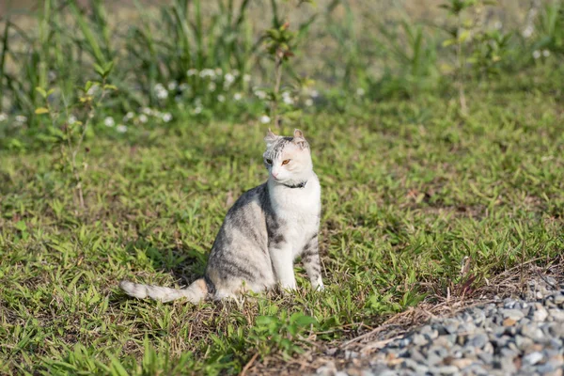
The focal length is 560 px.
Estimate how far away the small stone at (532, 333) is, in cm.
231.1
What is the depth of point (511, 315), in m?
2.479
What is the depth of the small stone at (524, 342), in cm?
226.4
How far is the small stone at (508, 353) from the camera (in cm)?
222.2
